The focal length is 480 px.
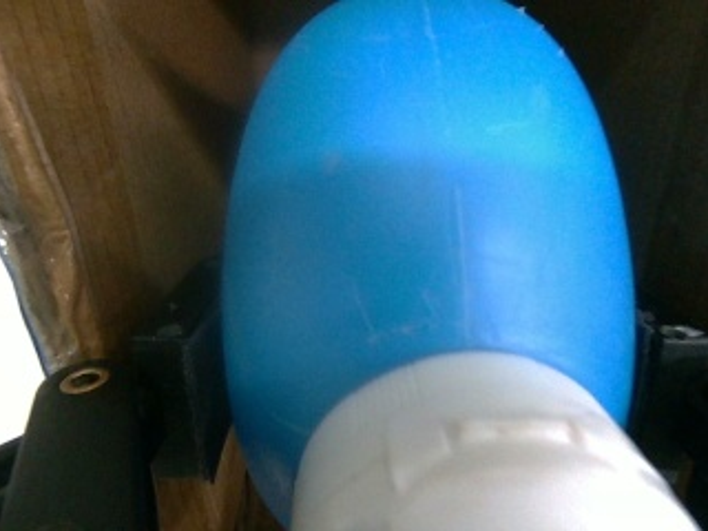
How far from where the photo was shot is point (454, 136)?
6.6 cm

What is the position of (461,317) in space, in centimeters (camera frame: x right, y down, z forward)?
(1.5, 0.7, 6.5)

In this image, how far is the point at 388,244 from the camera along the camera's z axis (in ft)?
0.216

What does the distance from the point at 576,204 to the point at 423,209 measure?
23mm

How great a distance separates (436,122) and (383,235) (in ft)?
0.057

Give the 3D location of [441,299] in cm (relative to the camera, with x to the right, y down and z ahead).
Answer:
(1.2, 0.5, 6.5)

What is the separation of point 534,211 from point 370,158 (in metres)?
0.024

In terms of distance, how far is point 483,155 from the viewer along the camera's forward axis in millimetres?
66

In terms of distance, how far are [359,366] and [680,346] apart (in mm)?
49

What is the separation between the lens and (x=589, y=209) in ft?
0.233

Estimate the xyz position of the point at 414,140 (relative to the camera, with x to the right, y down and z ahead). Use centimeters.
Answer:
(0.8, -1.7, 6.6)

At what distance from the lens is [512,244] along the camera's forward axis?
0.067 metres

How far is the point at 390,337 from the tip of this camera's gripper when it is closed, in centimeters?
4.7

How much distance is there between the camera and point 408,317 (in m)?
0.066

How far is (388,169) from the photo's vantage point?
66mm

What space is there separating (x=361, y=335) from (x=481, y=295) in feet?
0.057

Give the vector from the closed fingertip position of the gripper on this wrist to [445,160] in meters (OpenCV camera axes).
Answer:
(0.003, -0.021, -0.047)

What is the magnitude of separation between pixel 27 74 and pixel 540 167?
67 mm

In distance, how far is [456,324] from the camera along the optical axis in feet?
0.215

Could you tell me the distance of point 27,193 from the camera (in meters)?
0.056
